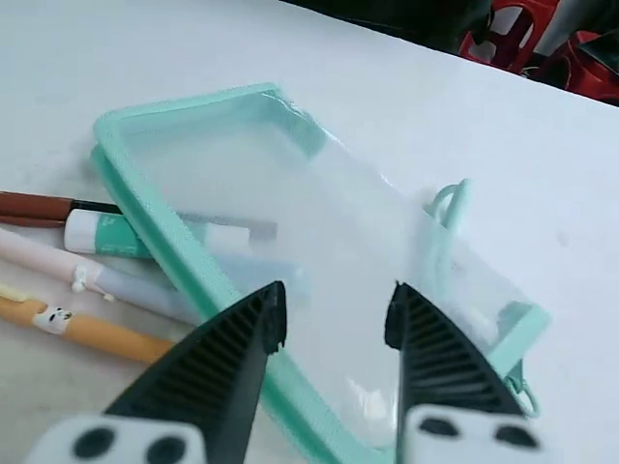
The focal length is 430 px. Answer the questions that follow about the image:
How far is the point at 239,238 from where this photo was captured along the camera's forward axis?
218 mm

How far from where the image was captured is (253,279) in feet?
0.678

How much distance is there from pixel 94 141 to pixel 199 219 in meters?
0.079

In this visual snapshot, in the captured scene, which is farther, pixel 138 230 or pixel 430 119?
pixel 430 119

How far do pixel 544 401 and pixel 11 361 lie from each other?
0.236m

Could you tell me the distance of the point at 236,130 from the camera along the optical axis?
25.6 centimetres

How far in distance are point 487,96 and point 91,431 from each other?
0.390 meters

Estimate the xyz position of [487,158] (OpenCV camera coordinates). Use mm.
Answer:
(126, -55, 326)

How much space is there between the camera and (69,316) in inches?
7.00

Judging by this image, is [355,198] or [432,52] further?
[432,52]

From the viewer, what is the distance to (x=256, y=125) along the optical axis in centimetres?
26.3

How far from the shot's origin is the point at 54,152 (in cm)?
23.3

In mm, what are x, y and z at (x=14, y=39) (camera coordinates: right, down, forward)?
(-197, -125, 280)

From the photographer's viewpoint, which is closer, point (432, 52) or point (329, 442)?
point (329, 442)

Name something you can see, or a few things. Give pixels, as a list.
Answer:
- clear pouch (319, 193)

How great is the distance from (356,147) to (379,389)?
0.162m

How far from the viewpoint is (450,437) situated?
73mm

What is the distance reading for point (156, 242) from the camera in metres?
0.181
